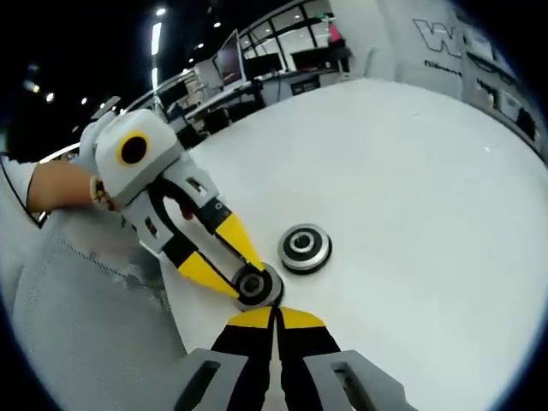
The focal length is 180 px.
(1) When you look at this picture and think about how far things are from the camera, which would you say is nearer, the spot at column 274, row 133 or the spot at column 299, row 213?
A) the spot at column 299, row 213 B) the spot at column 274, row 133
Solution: A
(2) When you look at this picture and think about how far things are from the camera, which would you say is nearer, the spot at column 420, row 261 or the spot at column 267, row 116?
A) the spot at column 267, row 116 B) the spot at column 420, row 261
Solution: B
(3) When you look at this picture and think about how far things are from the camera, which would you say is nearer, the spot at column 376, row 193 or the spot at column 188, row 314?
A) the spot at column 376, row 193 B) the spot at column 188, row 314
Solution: B
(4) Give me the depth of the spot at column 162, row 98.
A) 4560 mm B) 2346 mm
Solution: B
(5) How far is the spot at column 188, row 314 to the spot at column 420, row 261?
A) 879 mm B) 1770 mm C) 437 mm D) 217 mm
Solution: D
